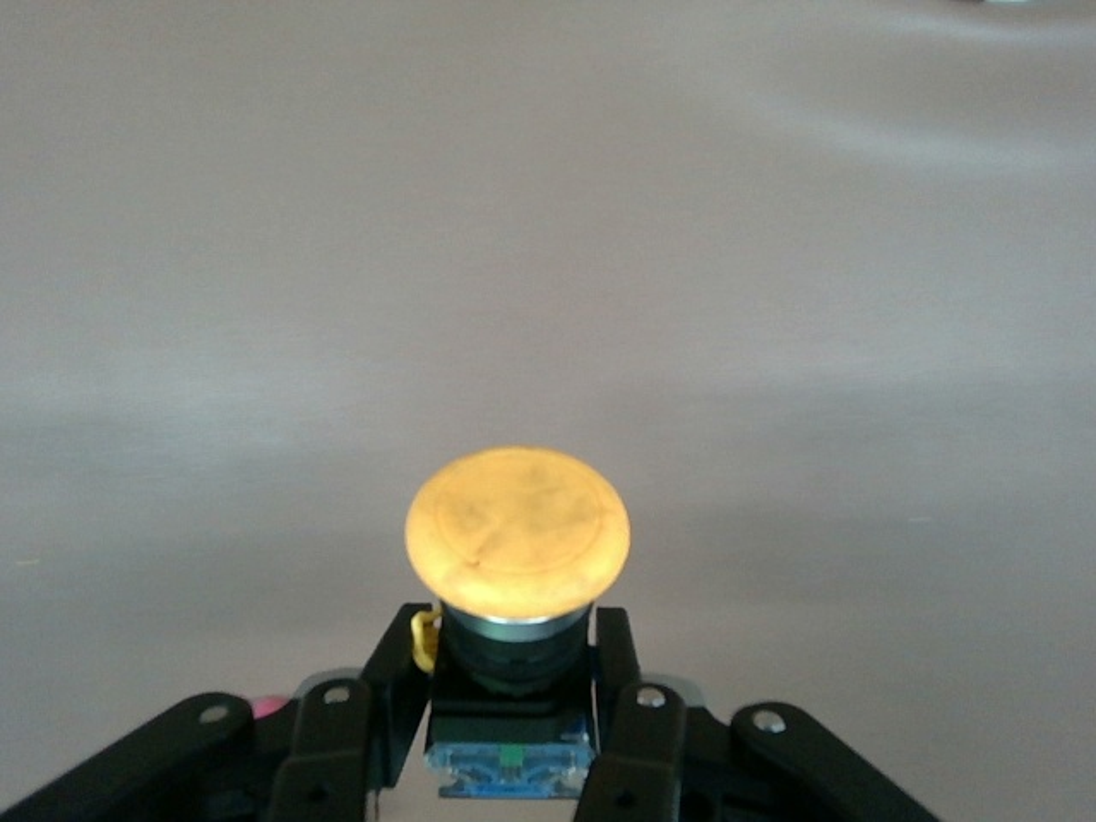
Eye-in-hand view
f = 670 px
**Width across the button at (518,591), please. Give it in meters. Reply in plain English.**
The button at (518,591) is roughly 0.037 m across.

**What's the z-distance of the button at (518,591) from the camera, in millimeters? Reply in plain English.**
The button at (518,591) is at a depth of 108 mm.

